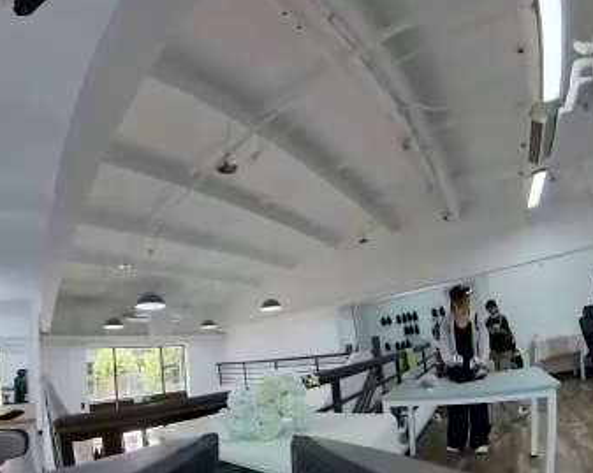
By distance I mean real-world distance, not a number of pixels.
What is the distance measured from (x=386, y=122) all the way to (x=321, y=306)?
4469mm

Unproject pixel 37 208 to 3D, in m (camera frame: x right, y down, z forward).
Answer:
(-3.856, -0.701, 3.050)

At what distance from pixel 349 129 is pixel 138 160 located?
2766mm

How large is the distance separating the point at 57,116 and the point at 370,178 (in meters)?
4.31

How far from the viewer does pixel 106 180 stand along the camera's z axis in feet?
11.29

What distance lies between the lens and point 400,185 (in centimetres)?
471.6

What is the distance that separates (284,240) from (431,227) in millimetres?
3359

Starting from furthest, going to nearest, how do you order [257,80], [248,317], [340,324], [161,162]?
[248,317] → [340,324] → [161,162] → [257,80]

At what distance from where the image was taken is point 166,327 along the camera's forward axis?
6.19 meters

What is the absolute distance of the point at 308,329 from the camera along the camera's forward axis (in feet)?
20.73

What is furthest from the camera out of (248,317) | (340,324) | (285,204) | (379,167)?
(248,317)

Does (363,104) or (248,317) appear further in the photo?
(248,317)

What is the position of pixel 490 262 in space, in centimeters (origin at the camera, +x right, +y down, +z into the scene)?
(385.4, 32.6, 484.5)

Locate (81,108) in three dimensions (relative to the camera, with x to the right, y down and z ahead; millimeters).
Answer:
(-847, -595, 897)

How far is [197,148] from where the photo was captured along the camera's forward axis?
3.45 metres

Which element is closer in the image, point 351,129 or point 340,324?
point 351,129

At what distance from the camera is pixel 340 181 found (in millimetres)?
4356

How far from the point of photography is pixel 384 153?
392.6cm

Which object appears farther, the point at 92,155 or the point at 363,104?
the point at 363,104

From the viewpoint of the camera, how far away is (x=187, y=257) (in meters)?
6.24

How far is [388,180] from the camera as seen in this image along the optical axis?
14.985 ft

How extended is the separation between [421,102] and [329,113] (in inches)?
40.59

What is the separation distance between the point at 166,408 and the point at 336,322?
5786mm
